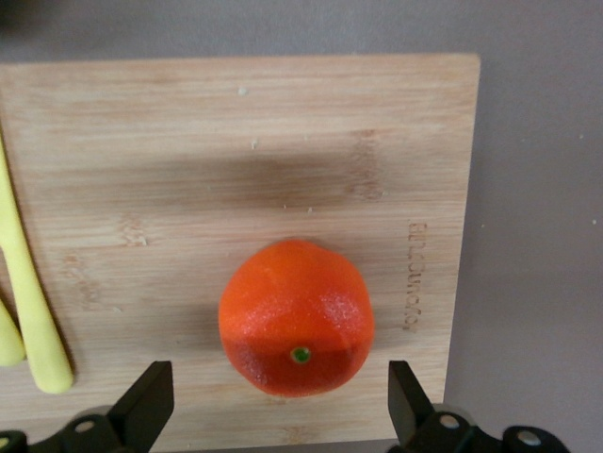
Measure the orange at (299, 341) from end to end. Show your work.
True size: about 7.0 cm
Edges: (278, 243), (311, 394)
Apparent size = sqrt((311 - 278)^2 + (394 - 243)^2) = 155 px
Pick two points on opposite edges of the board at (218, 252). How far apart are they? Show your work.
True size: about 23.2 cm
Edges: (32, 252), (459, 252)
Apparent size = 459 - 32 = 427 px
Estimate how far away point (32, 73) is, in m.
0.167
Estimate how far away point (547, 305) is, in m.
0.232
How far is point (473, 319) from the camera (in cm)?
23.2
